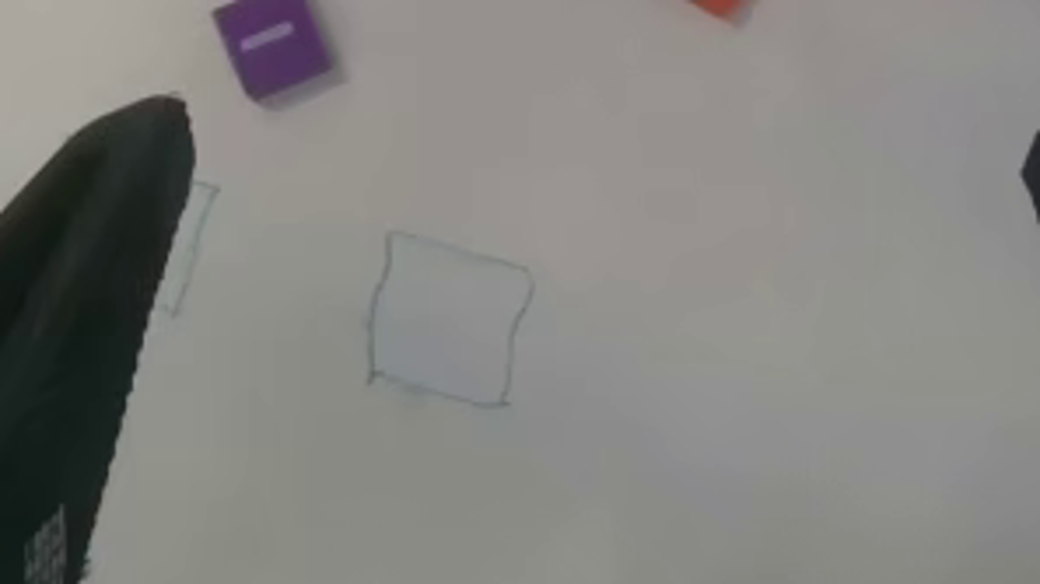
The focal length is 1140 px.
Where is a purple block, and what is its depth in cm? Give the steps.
Pixel: (274, 47)
Opposite edges: (229, 57), (313, 23)
Apparent size = sqrt((313 - 229)^2 + (57 - 23)^2) = 91 px
Real size ≈ 2.9 cm
Distance = focal length * real size / apparent size = 1140 * 2.9 / 91 = 36.3 cm
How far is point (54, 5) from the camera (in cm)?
37.8
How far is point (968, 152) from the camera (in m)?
0.396
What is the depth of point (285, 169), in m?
0.379
